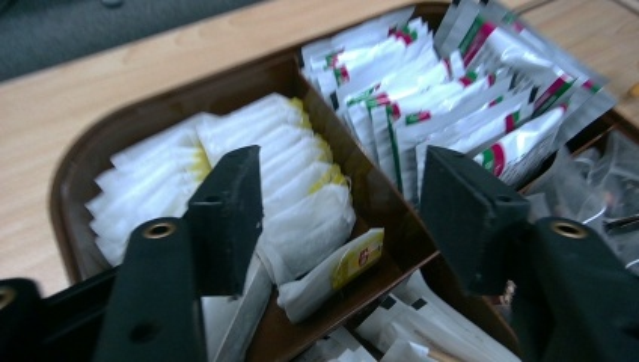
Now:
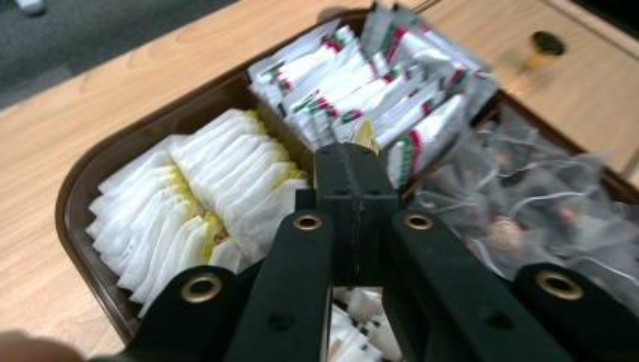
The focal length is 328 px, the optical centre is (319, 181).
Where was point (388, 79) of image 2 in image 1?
[465, 82]
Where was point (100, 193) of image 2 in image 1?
[111, 166]
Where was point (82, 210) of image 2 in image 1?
[87, 181]
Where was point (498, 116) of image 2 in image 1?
[603, 144]
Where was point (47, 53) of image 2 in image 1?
[116, 41]
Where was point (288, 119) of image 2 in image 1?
[340, 113]
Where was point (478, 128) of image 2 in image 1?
[576, 156]
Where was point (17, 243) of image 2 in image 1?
[23, 210]
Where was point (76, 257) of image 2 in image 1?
[62, 235]
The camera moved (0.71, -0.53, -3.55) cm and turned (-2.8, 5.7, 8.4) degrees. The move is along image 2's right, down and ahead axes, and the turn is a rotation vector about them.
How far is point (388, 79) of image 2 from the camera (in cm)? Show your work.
Match in image 1: (465, 82)
Lens distortion: small
With the camera's turn undone = (465, 82) rotated by (2.8, -5.7, -8.4) degrees = (413, 51)
Parallax in y = 51 - 79 = -28 px
Pixels from centre = 51 - 181 = -130 px
Depth = (focal length · move down - pixels from centre · move ahead) / parallax = (328 · (-0.53) - (-130) · (-3.55)) / (-28) = (-173.84 - 461.5) / (-28) = -635.34 / (-28) = 22.7 cm
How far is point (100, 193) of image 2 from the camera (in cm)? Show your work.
Match in image 1: (111, 166)
Lens distortion: small
With the camera's turn undone = (111, 166) rotated by (2.8, -5.7, -8.4) degrees = (61, 184)
Parallax in x = 61 - 100 = -39 px
Pixels from centre = 61 - 319 = -258 px
Depth = (focal length · move right - pixels from centre · move ahead) / parallax = (328 · 0.71 - (-258) · (-3.55)) / (-39) = (232.88 - 915.9) / (-39) = -683.02 / (-39) = 17.5 cm
